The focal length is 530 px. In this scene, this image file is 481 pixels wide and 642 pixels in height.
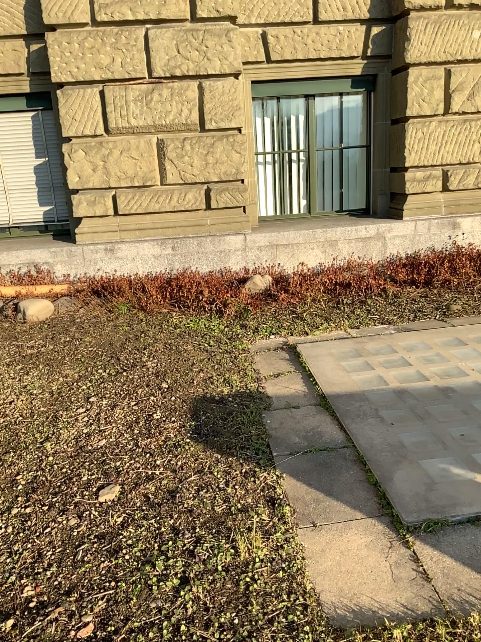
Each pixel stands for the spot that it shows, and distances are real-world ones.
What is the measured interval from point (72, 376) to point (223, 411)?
46.4 inches

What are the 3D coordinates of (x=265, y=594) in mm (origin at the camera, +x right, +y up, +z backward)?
(86, -917, -1741)

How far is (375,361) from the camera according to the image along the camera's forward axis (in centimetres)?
353

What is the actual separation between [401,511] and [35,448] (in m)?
1.77

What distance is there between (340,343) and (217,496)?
6.48ft

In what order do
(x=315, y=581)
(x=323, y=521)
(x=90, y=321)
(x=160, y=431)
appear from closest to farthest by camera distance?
(x=315, y=581) → (x=323, y=521) → (x=160, y=431) → (x=90, y=321)

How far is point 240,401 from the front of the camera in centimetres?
316

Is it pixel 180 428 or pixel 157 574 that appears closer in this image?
pixel 157 574

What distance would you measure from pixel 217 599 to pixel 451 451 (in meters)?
1.30

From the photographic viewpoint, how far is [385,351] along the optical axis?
369 cm

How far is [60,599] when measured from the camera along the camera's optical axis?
1.74 metres

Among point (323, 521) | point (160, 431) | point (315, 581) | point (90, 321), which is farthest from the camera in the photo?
point (90, 321)

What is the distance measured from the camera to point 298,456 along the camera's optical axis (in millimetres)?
2537

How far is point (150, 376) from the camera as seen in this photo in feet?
11.6

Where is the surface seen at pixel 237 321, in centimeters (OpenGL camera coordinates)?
(-1, -6, -461)

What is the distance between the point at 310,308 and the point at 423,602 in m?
3.29

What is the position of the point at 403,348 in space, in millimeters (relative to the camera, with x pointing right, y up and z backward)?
(1143, -241, -3709)

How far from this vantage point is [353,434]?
267 centimetres

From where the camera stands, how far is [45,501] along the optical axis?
2254 millimetres

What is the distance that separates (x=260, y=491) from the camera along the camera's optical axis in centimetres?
228

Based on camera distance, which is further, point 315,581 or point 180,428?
point 180,428

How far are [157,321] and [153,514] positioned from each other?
2.67 metres
